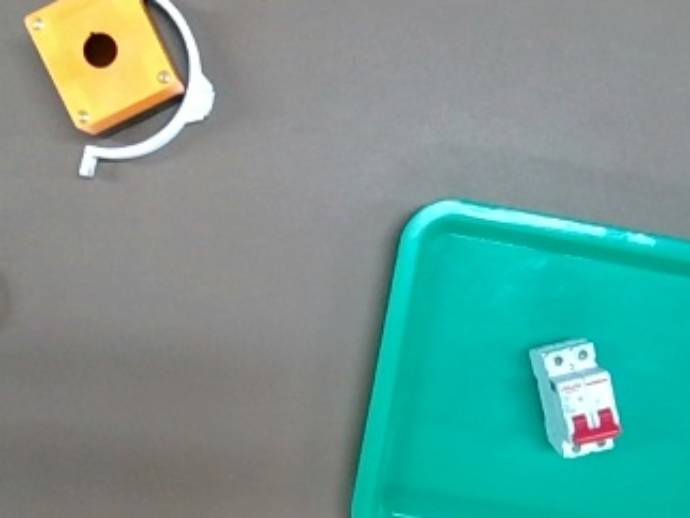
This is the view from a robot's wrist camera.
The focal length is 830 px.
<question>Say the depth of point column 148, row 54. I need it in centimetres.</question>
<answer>It's 53.4 cm away.</answer>
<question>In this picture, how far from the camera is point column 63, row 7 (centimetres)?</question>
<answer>53.2 cm or so.</answer>
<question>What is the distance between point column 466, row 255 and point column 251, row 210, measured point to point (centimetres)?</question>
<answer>roughly 15.8 cm</answer>
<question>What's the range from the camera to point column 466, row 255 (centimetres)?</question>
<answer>Roughly 60.8 cm from the viewpoint.</answer>
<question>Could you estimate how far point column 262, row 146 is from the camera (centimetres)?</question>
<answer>Its depth is about 60.1 cm.</answer>
